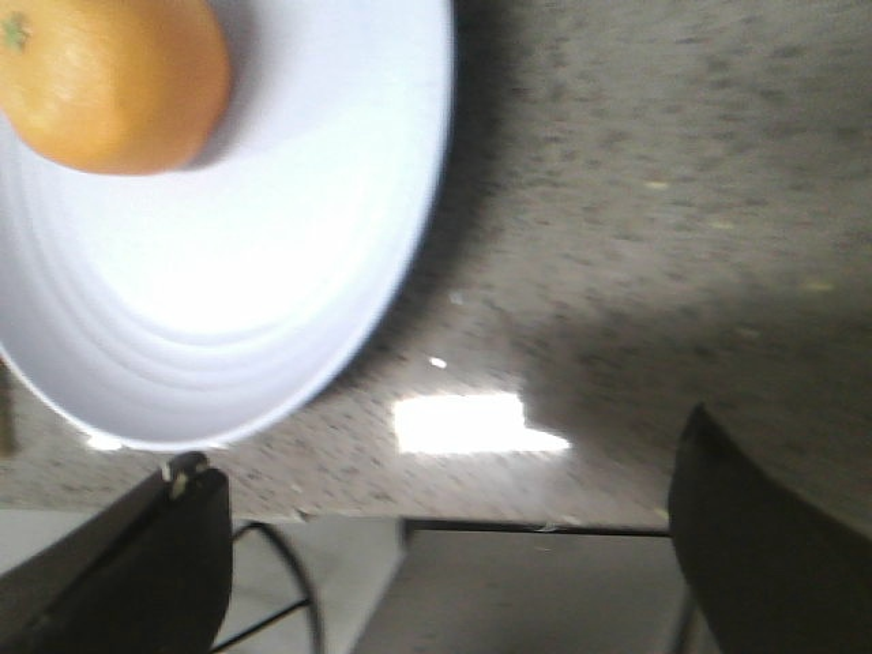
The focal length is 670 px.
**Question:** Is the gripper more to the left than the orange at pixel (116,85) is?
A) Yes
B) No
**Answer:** B

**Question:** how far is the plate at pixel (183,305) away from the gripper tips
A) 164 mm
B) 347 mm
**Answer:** A

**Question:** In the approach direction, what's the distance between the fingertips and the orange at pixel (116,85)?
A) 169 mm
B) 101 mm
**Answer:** B

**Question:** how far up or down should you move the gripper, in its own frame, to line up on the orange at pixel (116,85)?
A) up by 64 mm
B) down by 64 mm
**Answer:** A

